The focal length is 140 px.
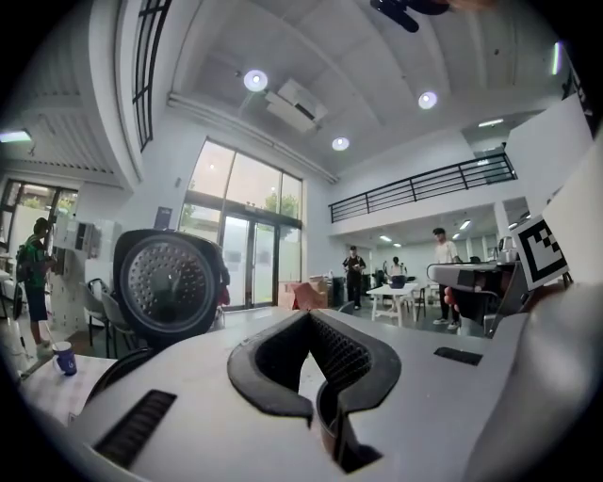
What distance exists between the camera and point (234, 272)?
3216mm

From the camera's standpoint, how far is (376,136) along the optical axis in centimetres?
414.7

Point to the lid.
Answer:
[169, 281]

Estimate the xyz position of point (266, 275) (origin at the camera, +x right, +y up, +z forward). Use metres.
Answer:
(-1.112, -0.964, 3.815)

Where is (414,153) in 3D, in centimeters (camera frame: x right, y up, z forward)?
(341.7, 276.3, 349.7)

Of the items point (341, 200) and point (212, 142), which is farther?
point (341, 200)

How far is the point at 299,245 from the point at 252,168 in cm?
291.4

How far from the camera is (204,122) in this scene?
273.7 centimetres

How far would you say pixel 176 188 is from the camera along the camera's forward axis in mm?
2317

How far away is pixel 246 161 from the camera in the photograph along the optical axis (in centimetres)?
380.4

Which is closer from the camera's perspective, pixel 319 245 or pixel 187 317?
pixel 187 317

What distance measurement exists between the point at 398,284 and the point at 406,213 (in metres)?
2.62

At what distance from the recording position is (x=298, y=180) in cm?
526.4

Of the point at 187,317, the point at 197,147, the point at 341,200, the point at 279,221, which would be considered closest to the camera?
the point at 187,317

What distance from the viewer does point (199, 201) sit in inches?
110.12

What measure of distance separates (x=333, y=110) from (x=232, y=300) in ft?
19.90

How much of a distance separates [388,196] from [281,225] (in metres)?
3.53

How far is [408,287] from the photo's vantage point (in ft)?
6.69
